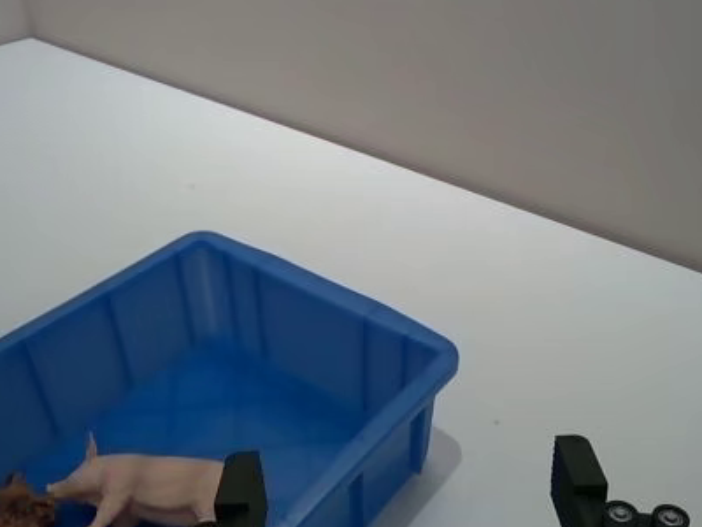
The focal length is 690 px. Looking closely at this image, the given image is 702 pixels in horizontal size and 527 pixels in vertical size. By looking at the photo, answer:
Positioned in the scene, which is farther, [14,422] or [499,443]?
[499,443]

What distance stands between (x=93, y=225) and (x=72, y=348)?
0.22 metres

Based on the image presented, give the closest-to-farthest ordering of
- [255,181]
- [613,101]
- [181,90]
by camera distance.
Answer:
1. [613,101]
2. [255,181]
3. [181,90]

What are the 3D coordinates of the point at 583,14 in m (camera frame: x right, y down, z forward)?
(0.160, -0.170, 0.470)

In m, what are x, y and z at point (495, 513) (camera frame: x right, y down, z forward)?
(0.070, 0.121, 0.326)

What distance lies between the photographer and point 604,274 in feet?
1.60

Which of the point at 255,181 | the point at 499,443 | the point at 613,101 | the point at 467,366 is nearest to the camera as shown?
the point at 499,443

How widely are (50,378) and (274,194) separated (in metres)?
0.28

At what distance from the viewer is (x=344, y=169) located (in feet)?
2.03

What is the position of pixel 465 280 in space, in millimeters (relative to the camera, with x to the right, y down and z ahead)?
(81, 12, 483)

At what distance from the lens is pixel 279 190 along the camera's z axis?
58.9cm

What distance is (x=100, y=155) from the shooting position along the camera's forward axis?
641 millimetres

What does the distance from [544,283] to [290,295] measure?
200 millimetres

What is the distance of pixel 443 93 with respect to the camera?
0.57 metres

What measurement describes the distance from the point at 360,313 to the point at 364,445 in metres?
0.08

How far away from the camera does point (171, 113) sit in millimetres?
717

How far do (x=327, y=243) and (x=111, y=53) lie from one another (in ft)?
1.53

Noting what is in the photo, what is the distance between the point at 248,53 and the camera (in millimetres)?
689

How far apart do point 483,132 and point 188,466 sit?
367 millimetres

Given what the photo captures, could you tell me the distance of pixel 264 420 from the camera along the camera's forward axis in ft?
1.23

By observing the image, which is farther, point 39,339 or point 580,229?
point 580,229

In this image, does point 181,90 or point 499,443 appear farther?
point 181,90

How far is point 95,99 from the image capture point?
2.443 feet
